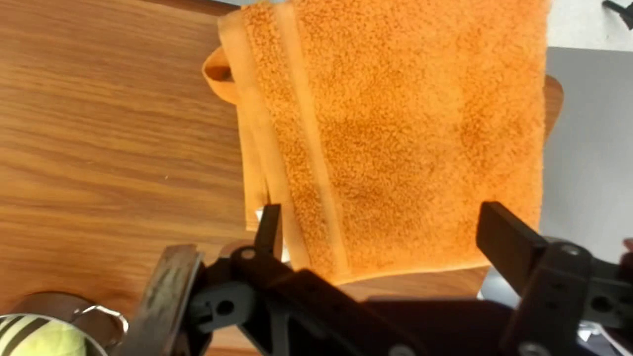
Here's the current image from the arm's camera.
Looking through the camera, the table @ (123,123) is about 0.22 meters away.
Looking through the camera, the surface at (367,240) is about 0.20 meters away.
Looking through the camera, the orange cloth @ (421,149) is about 0.19 meters away.
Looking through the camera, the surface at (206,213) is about 0.26 meters away.
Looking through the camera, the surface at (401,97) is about 0.18 meters away.
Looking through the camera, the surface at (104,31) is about 0.20 meters away.
